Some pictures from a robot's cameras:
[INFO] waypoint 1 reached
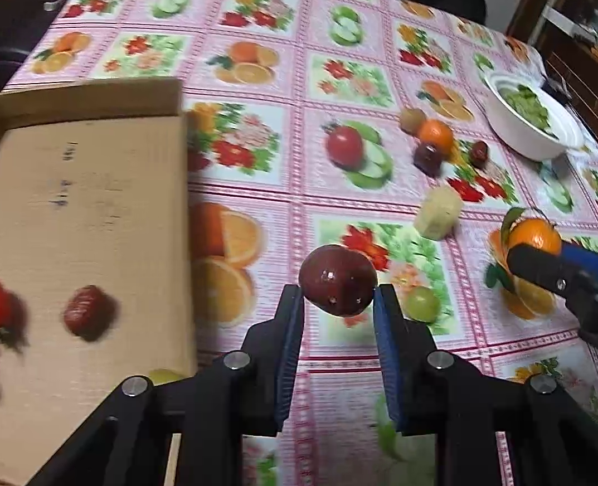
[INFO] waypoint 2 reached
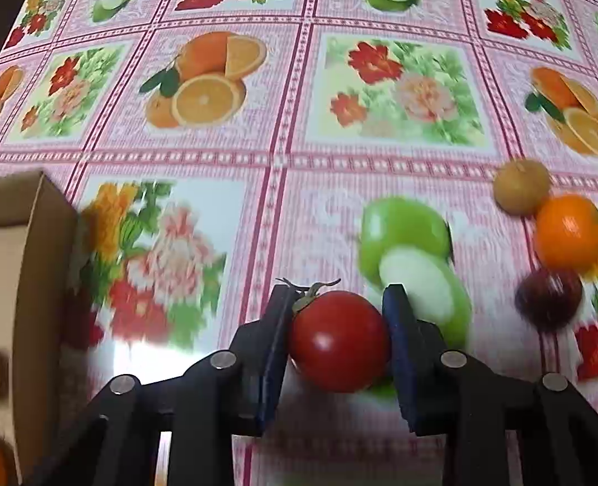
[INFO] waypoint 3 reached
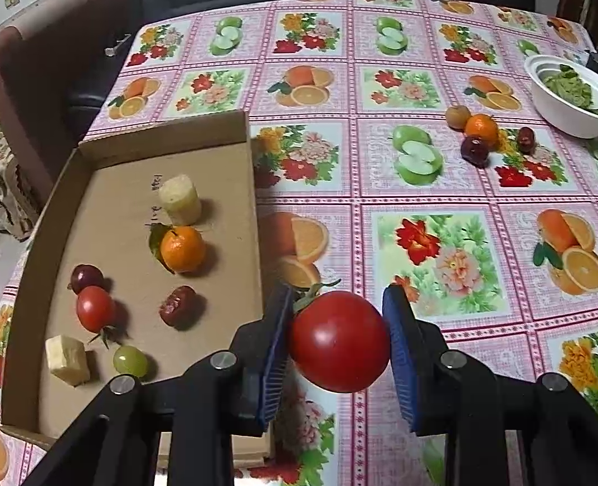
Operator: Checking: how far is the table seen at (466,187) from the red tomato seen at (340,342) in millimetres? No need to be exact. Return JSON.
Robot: {"value_mm": 241}
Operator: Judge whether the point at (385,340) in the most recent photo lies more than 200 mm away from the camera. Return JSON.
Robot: {"value": false}
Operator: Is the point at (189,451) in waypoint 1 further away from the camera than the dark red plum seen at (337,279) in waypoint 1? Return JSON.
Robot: {"value": false}
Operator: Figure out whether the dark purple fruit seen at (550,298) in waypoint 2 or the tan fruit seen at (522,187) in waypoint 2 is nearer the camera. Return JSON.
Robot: {"value": "dark purple fruit"}
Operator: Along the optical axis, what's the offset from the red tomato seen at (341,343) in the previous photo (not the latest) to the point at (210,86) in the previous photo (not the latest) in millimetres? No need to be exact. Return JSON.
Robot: {"value_mm": 89}
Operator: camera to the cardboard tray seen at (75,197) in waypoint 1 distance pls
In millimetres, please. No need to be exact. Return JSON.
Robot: {"value_mm": 209}
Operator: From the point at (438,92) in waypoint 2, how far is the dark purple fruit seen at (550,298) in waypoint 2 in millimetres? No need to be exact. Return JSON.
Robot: {"value_mm": 130}
